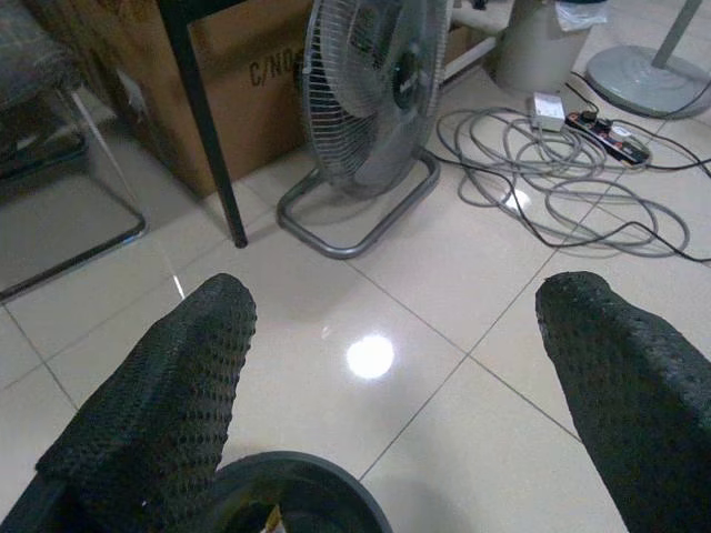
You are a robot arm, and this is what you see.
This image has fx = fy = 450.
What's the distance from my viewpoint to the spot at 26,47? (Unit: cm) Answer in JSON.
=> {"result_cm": 64.9}
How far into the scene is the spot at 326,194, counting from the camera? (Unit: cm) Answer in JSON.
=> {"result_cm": 103.8}
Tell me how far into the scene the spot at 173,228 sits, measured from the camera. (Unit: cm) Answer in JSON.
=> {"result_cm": 96.2}
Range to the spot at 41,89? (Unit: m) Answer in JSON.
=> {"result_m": 0.676}
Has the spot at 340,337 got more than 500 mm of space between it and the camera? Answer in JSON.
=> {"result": true}
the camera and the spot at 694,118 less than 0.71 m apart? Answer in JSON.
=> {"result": false}
